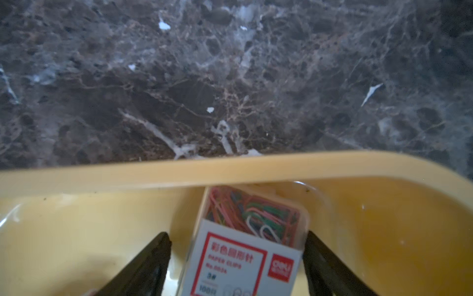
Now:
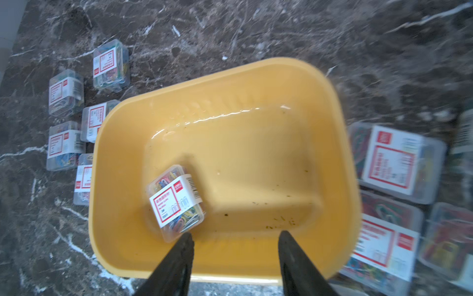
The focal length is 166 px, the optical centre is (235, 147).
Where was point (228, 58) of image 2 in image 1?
[174, 28]
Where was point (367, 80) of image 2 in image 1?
[426, 119]
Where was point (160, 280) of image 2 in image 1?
on the gripper
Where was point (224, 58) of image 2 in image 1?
[163, 25]
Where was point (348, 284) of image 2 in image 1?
out of view
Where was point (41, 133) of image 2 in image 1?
out of view
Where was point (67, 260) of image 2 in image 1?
out of view
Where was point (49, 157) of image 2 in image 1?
out of view
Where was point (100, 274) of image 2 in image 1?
out of view
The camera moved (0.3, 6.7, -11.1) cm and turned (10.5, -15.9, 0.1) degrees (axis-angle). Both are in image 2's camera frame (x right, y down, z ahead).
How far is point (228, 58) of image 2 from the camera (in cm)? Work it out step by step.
In image 1: (174, 28)
Lens distortion: small, but non-square pixels can throw off triangulation
Depth ~ 23.2 cm
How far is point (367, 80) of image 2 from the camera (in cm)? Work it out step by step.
In image 1: (426, 119)
Lens distortion: small
Corrected for the turn = (426, 119) rotated by (-10.5, 15.9, -0.1) degrees = (582, 143)
Disparity in x = 582 - 367 = 215 px
Pixels from centre = 582 - 235 = 347 px
Depth = (focal length * move right - pixels from centre * move ahead) / disparity = (166 * 0.3 - 347 * (-11.1)) / 215 = (49.8 - (-3851.7)) / 215 = 3901.5 / 215 = 18.1 cm
